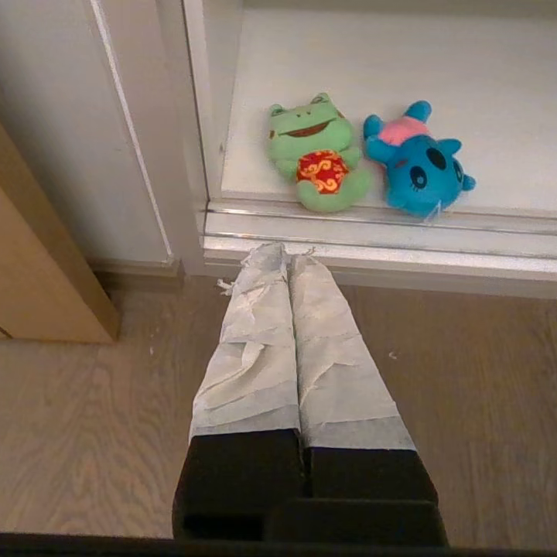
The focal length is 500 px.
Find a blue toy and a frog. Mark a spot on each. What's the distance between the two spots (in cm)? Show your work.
Blue toy: at (428, 179), depth ≈ 67.9 cm
Frog: at (315, 155), depth ≈ 71.8 cm
Offset in the image plane ≈ 15.4 cm
Depth offset = 71.8 - 67.9 = 3.9 cm
Distance = √(offset in the image plane² + depth offset²) = √(15.4² + 3.9²) = 15.9 cm
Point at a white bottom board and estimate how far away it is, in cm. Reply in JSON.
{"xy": [545, 78], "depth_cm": 86.4}
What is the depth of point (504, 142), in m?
0.808
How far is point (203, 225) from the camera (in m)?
0.744
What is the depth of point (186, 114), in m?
0.535
